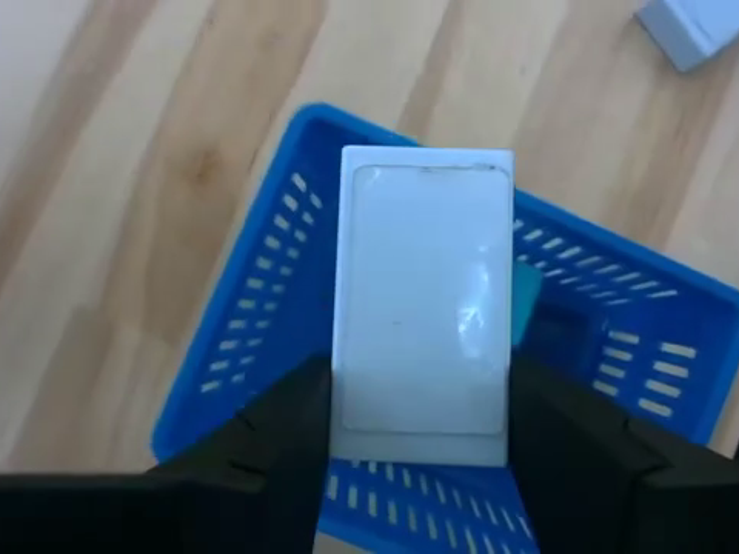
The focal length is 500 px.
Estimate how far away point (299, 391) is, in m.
0.082
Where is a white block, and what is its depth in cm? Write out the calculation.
Position in the image: (427, 197)
Edge pixels: (417, 462), (426, 149)
Size in pixels = √((426 - 417)² + (462 - 149)²) = 313 px
True size ≈ 6.0 cm
Depth = focal length × true size / size in pixels = 500 × 6.0 / 313 = 9.6 cm
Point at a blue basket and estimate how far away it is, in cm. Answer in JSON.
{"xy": [639, 325], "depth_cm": 19.0}
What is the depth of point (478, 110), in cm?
20.9
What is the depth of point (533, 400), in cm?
8.5
